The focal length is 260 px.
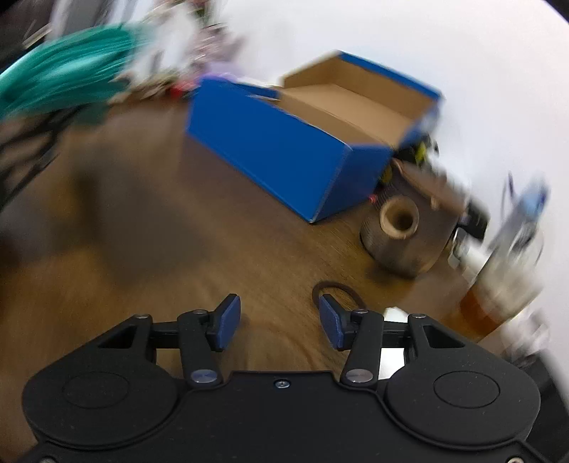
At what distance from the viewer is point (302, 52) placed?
1.483 feet

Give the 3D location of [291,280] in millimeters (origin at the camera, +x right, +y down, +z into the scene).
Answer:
(7, 33, 197)

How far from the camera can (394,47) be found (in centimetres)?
34.1

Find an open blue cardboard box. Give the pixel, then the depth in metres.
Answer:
(306, 142), 0.240 metres

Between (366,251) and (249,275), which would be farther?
(366,251)

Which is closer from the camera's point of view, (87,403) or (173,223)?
(87,403)

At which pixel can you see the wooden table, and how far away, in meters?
[160,232], 0.187 meters

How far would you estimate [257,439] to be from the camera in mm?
37

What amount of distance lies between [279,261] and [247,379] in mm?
153

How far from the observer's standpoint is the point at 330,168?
0.23 meters

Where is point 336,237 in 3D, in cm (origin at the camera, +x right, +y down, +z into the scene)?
(5.5, 0.1, 26.5)

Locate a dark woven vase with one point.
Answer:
[402,232]

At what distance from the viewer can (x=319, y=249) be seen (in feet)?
0.79

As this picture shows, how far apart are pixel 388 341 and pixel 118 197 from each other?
0.23 meters

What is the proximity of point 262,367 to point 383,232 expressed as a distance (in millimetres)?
166

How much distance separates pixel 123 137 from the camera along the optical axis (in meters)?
0.28

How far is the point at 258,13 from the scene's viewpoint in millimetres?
476

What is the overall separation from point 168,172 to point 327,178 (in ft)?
0.54

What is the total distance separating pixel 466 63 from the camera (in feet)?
0.90

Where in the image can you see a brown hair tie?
(338, 290)

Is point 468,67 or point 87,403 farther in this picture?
point 468,67
